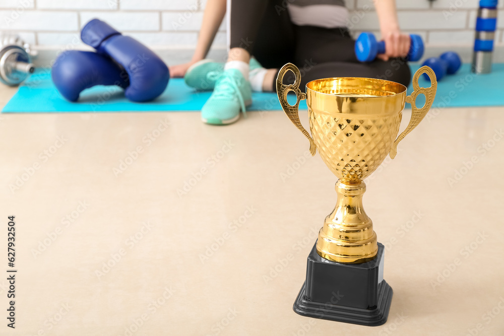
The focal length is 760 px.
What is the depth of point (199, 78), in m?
2.085
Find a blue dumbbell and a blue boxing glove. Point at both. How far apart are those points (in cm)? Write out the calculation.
Blue dumbbell: at (378, 48), depth: about 192.2 cm
Blue boxing glove: at (130, 59), depth: about 190.2 cm
Offset across the image: about 62.1 cm
Depth offset = 192.2 - 190.2 = 2.0 cm
Total distance = sqrt(offset across the image^2 + depth offset^2) = sqrt(62.1^2 + 2.0^2) = 62.1 cm
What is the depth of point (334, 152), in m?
1.091
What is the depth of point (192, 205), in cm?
139.0
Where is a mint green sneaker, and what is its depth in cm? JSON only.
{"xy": [227, 98], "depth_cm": 181.7}
